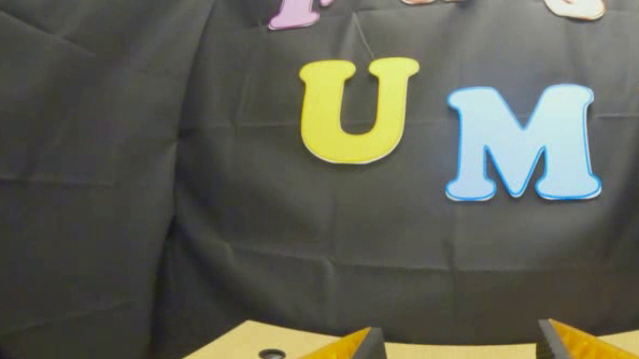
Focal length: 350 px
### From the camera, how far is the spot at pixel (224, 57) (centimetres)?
128.5 cm.

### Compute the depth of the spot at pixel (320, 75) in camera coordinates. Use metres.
That's 1.097 m.

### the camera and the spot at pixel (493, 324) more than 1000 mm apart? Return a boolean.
false

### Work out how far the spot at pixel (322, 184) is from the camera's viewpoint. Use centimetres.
The depth is 101.7 cm.

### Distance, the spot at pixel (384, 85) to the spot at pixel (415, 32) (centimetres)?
Looks like 24.0 cm.

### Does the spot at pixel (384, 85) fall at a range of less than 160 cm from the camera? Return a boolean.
true

